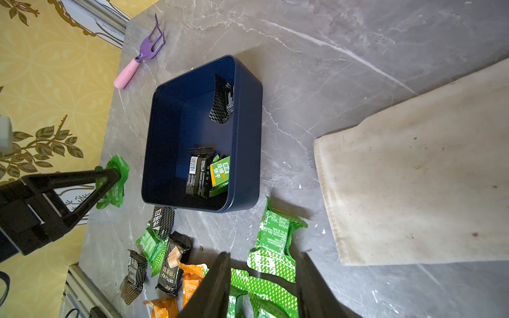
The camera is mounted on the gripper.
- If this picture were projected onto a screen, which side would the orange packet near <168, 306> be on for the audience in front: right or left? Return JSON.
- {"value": "left"}
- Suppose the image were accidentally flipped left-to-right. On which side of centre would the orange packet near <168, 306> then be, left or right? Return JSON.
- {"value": "right"}
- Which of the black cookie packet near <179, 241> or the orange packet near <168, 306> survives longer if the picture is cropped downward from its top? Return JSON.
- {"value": "the orange packet"}
